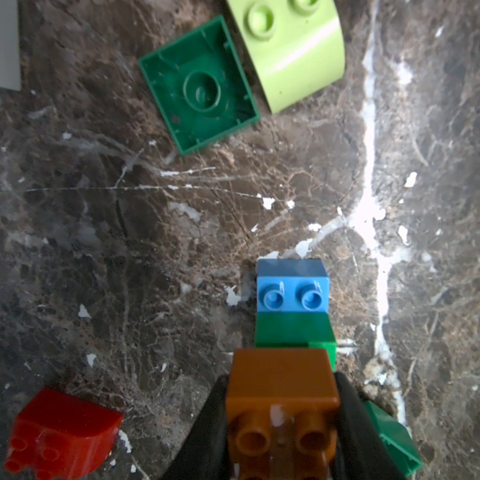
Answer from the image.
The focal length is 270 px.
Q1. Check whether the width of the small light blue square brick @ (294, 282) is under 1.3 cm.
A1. No.

